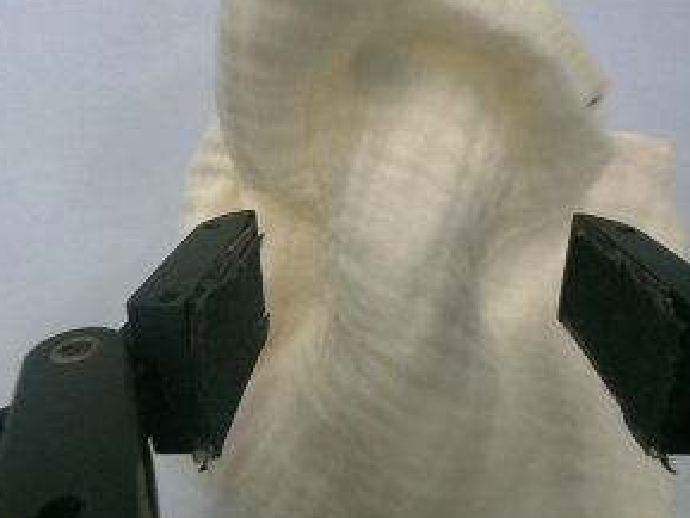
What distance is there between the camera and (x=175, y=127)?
0.537ft

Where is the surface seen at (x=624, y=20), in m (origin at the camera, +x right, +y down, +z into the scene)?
(0.096, -0.082, 0.171)

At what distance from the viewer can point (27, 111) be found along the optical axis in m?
0.165

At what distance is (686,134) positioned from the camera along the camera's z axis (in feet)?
0.528

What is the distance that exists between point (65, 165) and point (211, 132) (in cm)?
4.4

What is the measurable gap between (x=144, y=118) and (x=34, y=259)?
0.052 m

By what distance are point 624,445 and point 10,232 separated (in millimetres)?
180

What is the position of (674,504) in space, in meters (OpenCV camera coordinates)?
(0.085, 0.064, 0.127)

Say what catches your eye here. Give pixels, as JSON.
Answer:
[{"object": "cloth", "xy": [423, 216]}]

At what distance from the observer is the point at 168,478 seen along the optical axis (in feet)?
0.452

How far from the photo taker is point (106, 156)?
161 millimetres

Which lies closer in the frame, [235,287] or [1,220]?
[235,287]

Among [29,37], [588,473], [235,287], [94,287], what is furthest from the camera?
[29,37]

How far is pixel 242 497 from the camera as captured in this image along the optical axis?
0.122m

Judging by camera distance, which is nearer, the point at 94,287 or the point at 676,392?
the point at 676,392

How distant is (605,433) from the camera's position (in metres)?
0.130

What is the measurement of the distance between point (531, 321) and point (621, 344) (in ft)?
0.177

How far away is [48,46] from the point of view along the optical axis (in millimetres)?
171
